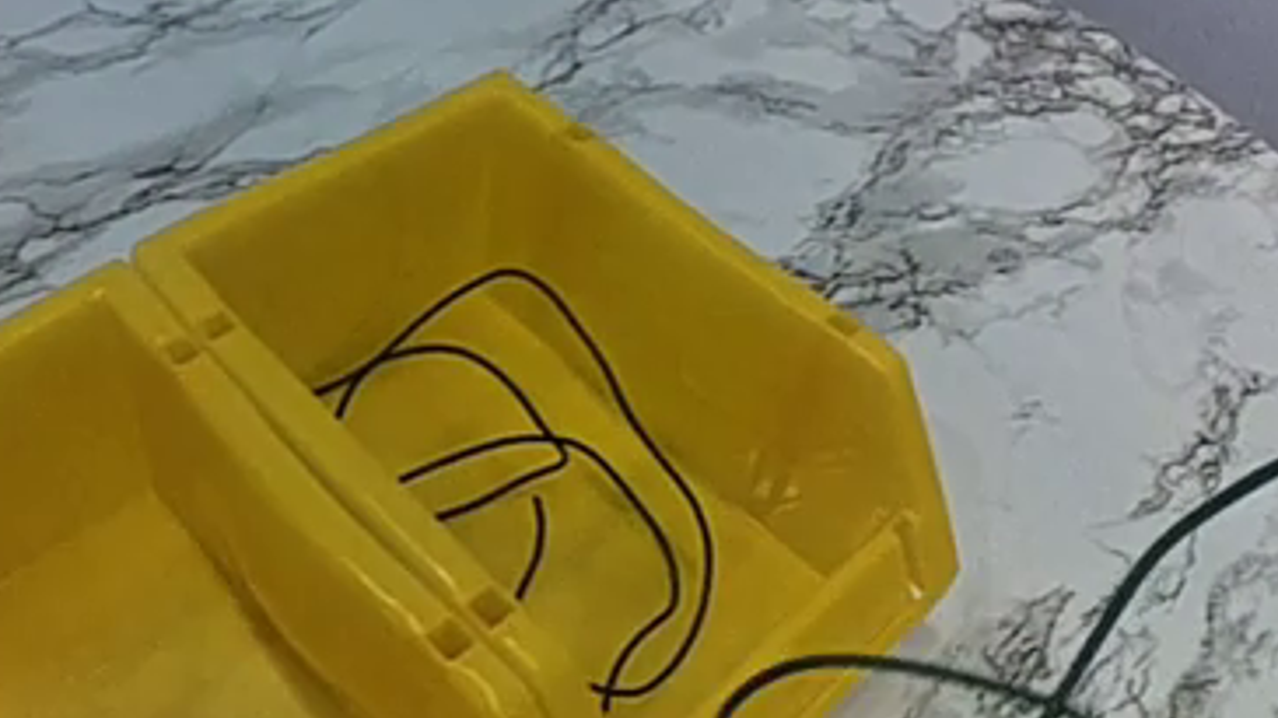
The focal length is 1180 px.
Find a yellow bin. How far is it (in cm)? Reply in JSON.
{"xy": [786, 411], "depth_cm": 29.2}
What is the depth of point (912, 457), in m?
0.27
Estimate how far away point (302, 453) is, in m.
0.23
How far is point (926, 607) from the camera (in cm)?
27.6
